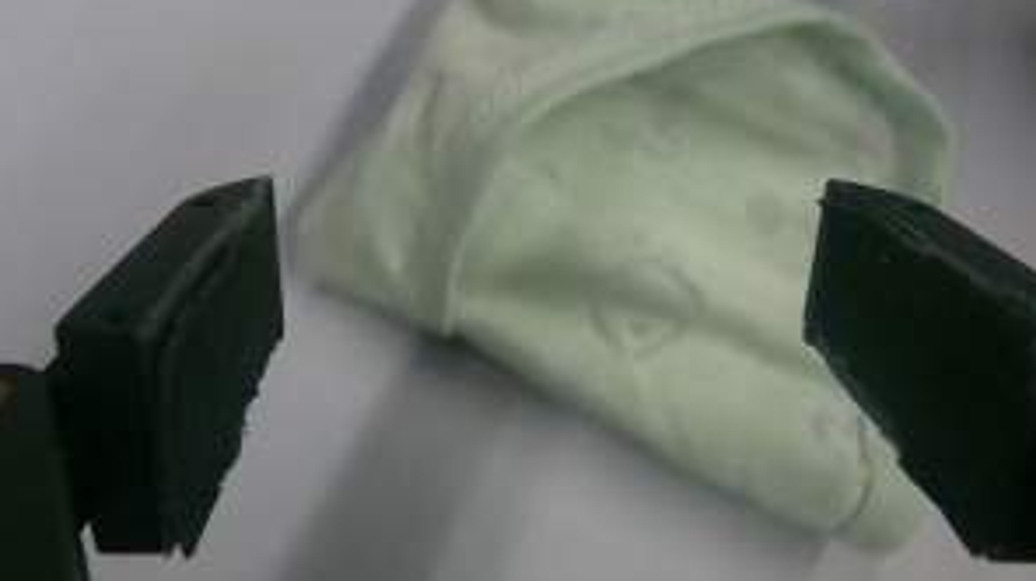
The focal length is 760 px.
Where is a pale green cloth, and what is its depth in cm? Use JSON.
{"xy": [568, 211], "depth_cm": 15.2}
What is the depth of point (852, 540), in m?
0.153
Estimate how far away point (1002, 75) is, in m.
0.256
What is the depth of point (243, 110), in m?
0.176
